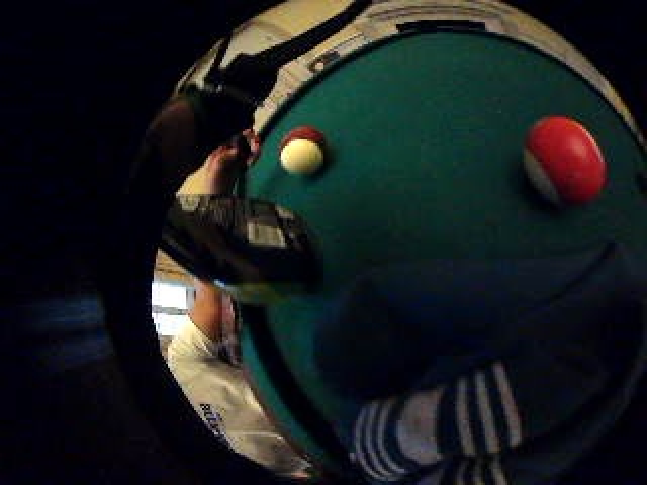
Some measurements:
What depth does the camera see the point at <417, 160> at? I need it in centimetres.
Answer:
12.8 cm.
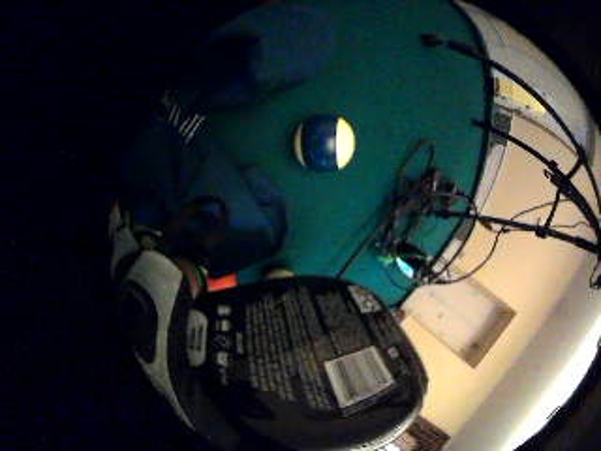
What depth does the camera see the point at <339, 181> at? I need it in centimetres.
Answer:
19.7 cm.
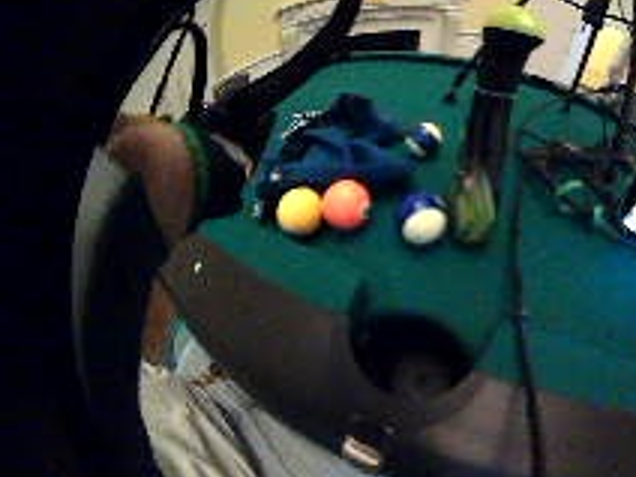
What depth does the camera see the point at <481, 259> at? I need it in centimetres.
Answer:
22.9 cm.
